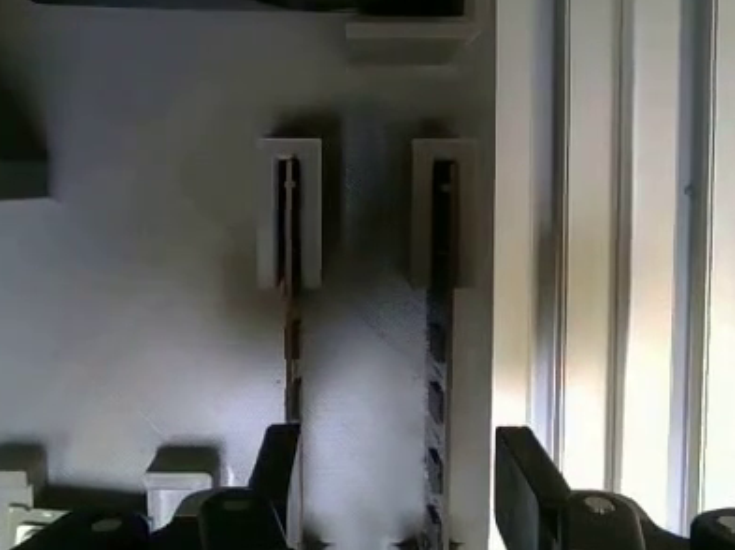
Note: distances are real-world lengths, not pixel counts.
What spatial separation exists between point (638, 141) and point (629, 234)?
25 millimetres

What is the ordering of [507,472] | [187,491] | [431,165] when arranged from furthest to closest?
[187,491] → [431,165] → [507,472]

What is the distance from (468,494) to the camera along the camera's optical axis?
0.680ft

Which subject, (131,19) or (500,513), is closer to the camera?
(500,513)

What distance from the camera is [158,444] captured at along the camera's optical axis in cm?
19.9

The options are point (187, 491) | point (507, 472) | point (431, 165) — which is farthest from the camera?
point (187, 491)

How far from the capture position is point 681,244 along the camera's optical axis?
20.3cm

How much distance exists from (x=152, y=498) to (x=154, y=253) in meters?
0.062

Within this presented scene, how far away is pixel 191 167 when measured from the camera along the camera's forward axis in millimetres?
188

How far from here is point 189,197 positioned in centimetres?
18.9

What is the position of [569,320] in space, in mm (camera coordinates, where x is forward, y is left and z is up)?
(204, -55, -12)

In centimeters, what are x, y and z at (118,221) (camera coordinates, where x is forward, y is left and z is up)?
(18.9, 6.5, 1.4)

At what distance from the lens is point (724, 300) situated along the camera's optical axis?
20.6cm

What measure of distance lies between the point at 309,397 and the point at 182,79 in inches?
3.51

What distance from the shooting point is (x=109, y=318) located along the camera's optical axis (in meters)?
0.193

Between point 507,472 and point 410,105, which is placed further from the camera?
point 410,105

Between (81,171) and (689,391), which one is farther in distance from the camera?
(689,391)

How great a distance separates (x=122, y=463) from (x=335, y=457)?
5.7 centimetres

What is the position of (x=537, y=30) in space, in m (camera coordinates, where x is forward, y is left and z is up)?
(0.192, -0.045, 0.064)

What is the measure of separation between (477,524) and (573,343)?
0.185ft

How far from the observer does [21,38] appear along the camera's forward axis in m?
0.182

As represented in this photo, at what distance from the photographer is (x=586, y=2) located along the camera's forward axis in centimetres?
19.1

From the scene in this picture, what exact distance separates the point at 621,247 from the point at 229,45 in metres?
0.117
